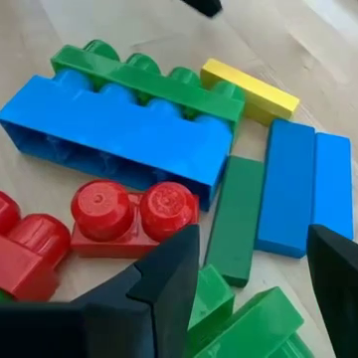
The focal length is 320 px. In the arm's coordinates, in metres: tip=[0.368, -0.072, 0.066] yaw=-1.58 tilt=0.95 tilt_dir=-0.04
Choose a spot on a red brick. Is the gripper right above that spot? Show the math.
Red brick: at (133, 214)
Going straight down, the gripper lands at: (238, 291)
Offset right in the picture ≈ -0.054 m
Offset up in the picture ≈ 0.032 m
Picture right, in the arm's axes = (cos(yaw), sin(yaw)) = (cos(-1.58), sin(-1.58)) = (-0.009, -1.000)
Picture up, in the arm's axes = (-sin(yaw), cos(yaw)) = (1.000, -0.009)
Move = offset right · picture right + offset up · picture up = -0.054 · (-0.009, -1.000) + 0.032 · (1.000, -0.009) = (0.032, 0.054) m
Target = tip + move = (0.368, -0.072) + (0.032, 0.054) = (0.400, -0.018) m
Distance to move = √(0.032² + 0.054²) = 0.063 m
Lined up (within 0.02 m)? 0.063 ≥ 0.02, so no
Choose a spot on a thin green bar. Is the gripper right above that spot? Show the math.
Thin green bar: at (235, 219)
Going straight down, the gripper lands at: (238, 291)
Offset right in the picture ≈ -0.002 m
Offset up in the picture ≈ 0.036 m
Picture right, in the arm's axes = (cos(yaw), sin(yaw)) = (cos(-1.58), sin(-1.58)) = (-0.009, -1.000)
Picture up, in the arm's axes = (-sin(yaw), cos(yaw)) = (1.000, -0.009)
Move = offset right · picture right + offset up · picture up = -0.002 · (-0.009, -1.000) + 0.036 · (1.000, -0.009) = (0.036, 0.002) m
Target = tip + move = (0.368, -0.072) + (0.036, 0.002) = (0.404, -0.070) m
Distance to move = √(0.036² + 0.002²) = 0.036 m
Lined up (within 0.02 m)? 0.036 ≥ 0.02, so no
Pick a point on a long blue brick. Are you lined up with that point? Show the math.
Long blue brick: at (116, 129)
Going straight down, the gripper lands at: (238, 291)
Offset right in the picture ≈ -0.070 m
Offset up in the picture ≈ 0.079 m
Picture right, in the arm's axes = (cos(yaw), sin(yaw)) = (cos(-1.58), sin(-1.58)) = (-0.009, -1.000)
Picture up, in the arm's axes = (-sin(yaw), cos(yaw)) = (1.000, -0.009)
Move = offset right · picture right + offset up · picture up = -0.070 · (-0.009, -1.000) + 0.079 · (1.000, -0.009) = (0.080, 0.069) m
Target = tip + move = (0.368, -0.072) + (0.080, 0.069) = (0.448, -0.003) m
Distance to move = √(0.080² + 0.069²) = 0.106 m
Lined up (within 0.02 m)? 0.106 ≥ 0.02, so no
